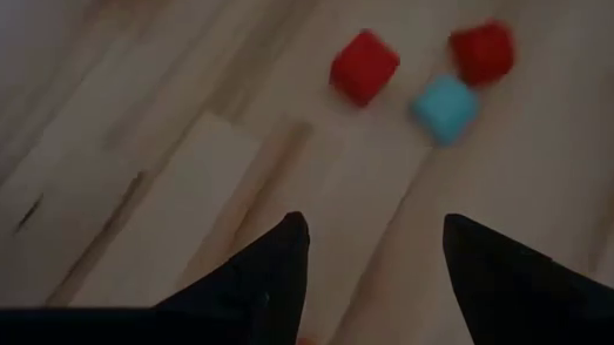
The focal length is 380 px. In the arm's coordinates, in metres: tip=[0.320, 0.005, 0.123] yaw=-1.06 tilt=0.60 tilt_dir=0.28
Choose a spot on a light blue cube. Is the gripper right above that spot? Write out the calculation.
Light blue cube: at (444, 108)
Spot straight below the gripper: (332, 248)
Error right in the picture: about 0.066 m
Error up in the picture: about 0.086 m
Picture right, in the arm's axes = (cos(yaw), sin(yaw)) = (cos(-1.06), sin(-1.06)) = (0.489, -0.872)
Picture up, in the arm's axes = (-sin(yaw), cos(yaw)) = (0.872, 0.489)
Move = error right * picture right + error up * picture up = 0.066 * (0.489, -0.872) + 0.086 * (0.872, 0.489) = (0.107, -0.015) m
Goal = tip + move = (0.320, 0.005) + (0.107, -0.015) = (0.427, -0.010) m
Distance to move = sqrt(0.107^2 + (-0.015)^2) = 0.108 m
Lined up (within 0.02 m)? 0.108 >= 0.02, so no
